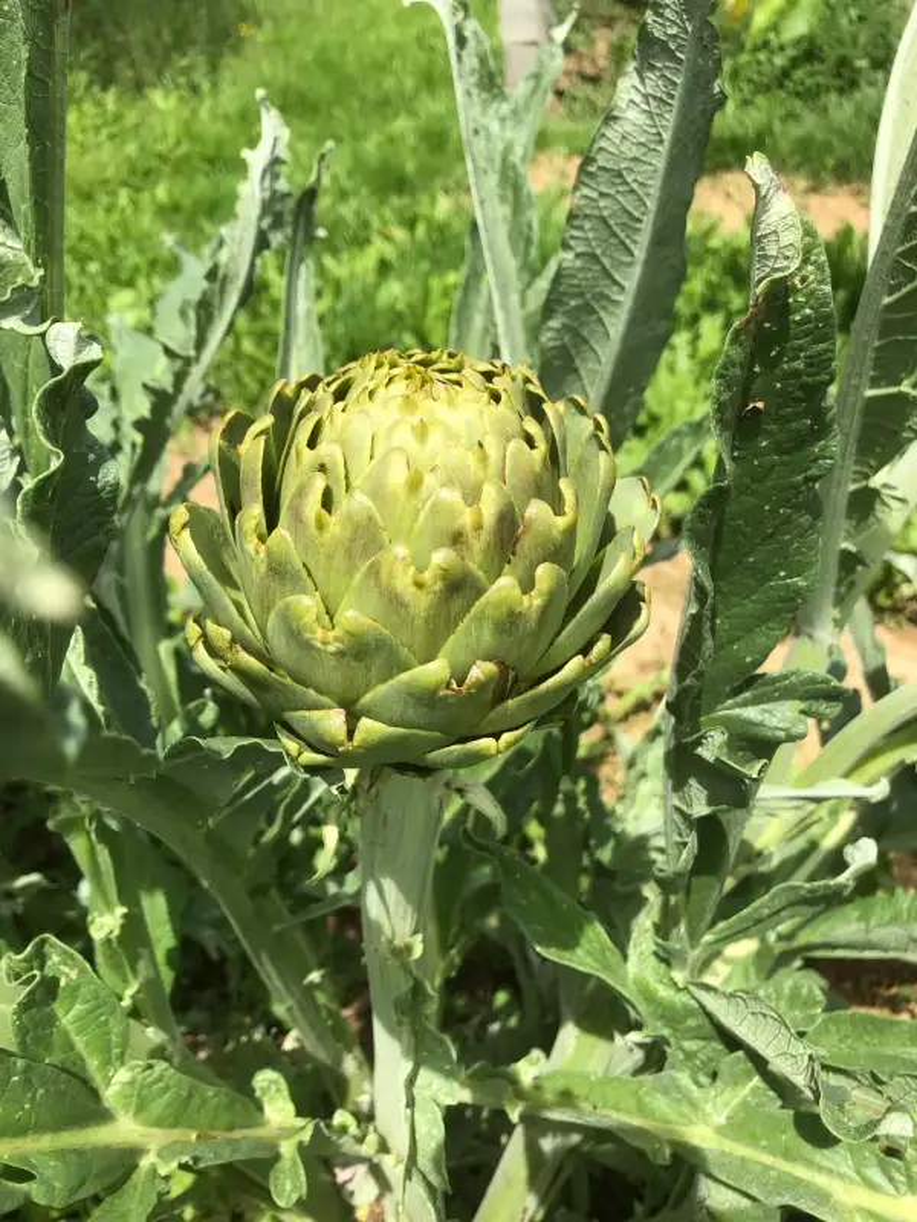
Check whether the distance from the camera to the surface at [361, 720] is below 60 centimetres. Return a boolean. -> true
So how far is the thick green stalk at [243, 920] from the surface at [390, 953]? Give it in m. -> approximately 0.056 metres
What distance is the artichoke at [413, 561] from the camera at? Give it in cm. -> approximately 39.7 centimetres
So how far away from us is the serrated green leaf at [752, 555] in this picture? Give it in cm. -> approximately 44.5 centimetres
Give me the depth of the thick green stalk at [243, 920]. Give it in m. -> approximately 0.517 metres
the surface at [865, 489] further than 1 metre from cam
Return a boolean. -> false
